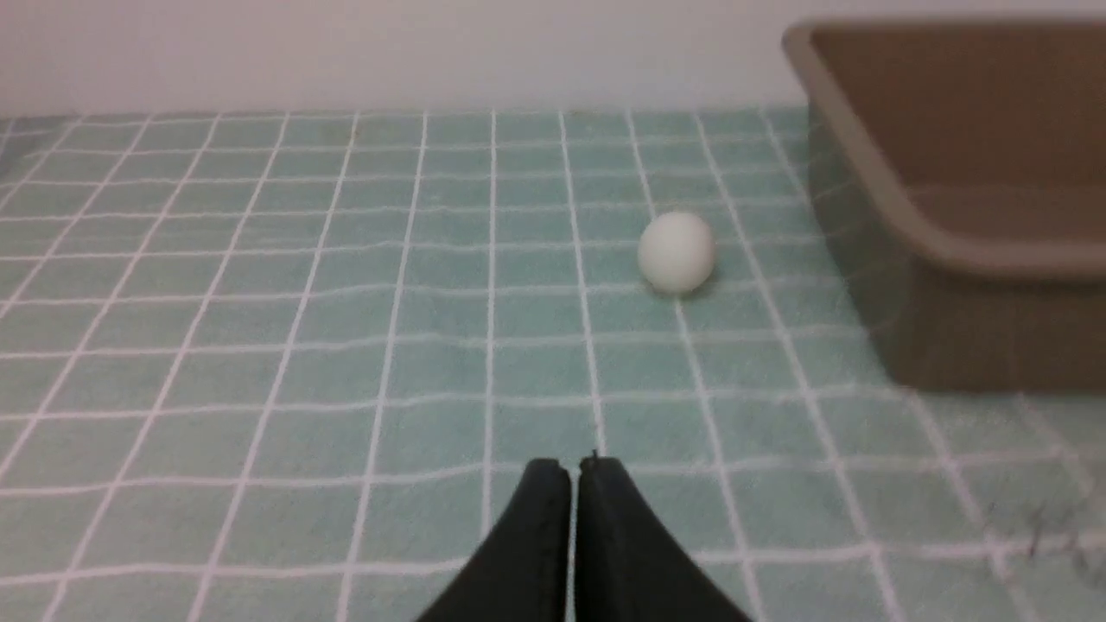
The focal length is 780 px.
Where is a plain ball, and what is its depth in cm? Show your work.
Position in the image: (677, 238)
Edges: (676, 212), (676, 294)
Span in the image = 294 - 212 = 82 px
Real span ≈ 4.1 cm
Depth = focal length × real span / span in the image = 780 × 4.1 / 82 = 39.0 cm
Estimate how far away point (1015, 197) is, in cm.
47.6
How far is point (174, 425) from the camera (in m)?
0.328
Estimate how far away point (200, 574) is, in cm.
27.5
